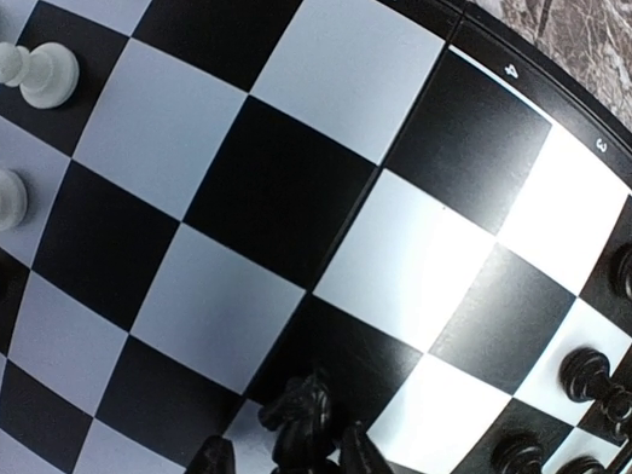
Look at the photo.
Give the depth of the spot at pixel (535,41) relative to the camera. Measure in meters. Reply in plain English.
The depth is 0.099 metres.
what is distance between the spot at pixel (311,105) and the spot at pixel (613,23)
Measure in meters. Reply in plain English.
approx 0.106 metres
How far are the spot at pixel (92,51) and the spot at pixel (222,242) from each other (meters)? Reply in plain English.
The distance is about 0.055 metres.
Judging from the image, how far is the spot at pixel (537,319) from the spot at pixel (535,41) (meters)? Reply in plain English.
0.076 metres or so.
